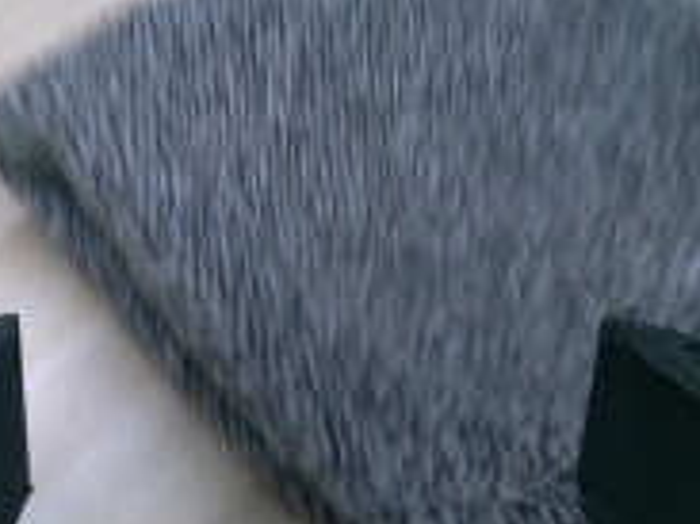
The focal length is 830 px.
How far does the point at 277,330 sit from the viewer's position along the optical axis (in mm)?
130

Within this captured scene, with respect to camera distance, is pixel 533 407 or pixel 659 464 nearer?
pixel 659 464

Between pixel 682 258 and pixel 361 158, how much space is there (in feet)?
0.18

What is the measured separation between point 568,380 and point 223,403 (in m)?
0.05

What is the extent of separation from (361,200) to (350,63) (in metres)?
0.03

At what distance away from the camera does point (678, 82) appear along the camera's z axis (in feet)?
0.56

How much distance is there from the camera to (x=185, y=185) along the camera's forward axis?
0.459ft

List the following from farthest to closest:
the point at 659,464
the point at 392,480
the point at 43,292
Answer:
the point at 43,292 > the point at 392,480 > the point at 659,464

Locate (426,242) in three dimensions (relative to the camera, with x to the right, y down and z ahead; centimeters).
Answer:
(1.2, -0.3, 14.2)

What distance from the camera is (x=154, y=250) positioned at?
134 mm

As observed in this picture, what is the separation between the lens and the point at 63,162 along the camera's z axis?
141mm

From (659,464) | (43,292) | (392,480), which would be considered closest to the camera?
(659,464)

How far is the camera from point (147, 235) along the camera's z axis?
0.13 meters

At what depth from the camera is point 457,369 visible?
131 millimetres

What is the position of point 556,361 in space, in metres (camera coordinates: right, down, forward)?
(0.031, 0.016, 0.133)

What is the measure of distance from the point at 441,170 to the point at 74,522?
0.09m

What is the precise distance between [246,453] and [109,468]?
2.3 centimetres

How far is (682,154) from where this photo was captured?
16.2cm

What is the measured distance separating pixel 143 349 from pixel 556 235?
0.07m

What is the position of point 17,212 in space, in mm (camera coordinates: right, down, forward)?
(-66, -10, 159)

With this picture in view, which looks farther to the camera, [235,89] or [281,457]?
[235,89]

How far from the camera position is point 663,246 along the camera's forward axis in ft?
0.49

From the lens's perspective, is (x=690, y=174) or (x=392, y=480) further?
(x=690, y=174)
